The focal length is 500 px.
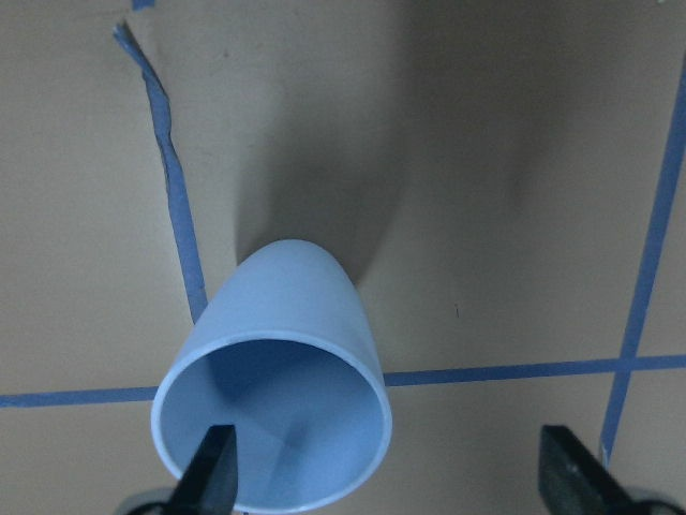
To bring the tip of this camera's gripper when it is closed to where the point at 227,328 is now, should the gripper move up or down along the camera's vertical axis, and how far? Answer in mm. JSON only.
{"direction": "up", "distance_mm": 35}

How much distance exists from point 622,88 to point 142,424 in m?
0.313

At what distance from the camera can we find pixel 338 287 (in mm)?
211

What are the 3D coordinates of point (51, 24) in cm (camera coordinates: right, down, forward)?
(-12.1, -9.7, 20.4)

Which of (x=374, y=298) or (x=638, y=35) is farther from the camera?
(x=374, y=298)

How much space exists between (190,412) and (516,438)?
21.8 centimetres

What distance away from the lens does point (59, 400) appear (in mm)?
287

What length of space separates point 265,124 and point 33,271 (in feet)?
0.465

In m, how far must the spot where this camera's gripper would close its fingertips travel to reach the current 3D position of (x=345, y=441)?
0.041

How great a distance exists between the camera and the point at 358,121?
0.227 m

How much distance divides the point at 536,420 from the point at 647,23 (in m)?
0.224

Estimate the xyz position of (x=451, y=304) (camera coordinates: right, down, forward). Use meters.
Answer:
(0.058, 0.024, 0.271)

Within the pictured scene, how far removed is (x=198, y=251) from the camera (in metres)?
0.251

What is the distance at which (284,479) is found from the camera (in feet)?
0.623

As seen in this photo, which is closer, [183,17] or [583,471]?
[583,471]

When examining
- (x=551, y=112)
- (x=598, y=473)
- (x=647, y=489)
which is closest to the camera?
(x=598, y=473)

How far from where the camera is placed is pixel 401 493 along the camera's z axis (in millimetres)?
333

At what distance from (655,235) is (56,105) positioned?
29.6 cm

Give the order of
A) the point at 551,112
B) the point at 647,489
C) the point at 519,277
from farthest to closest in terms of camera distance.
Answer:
the point at 647,489 → the point at 519,277 → the point at 551,112

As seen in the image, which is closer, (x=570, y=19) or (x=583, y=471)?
(x=583, y=471)

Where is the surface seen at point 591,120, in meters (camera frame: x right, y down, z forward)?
(0.114, -0.064, 0.231)

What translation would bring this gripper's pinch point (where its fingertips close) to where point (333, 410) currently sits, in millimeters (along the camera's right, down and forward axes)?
(-18, 8, 54)

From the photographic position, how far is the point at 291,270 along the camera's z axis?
0.675 feet

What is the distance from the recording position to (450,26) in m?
0.211

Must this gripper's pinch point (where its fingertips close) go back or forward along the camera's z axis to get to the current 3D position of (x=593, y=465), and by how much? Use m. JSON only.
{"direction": "back", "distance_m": 0.040}

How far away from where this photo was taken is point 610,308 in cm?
27.6

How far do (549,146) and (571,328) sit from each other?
4.26 inches
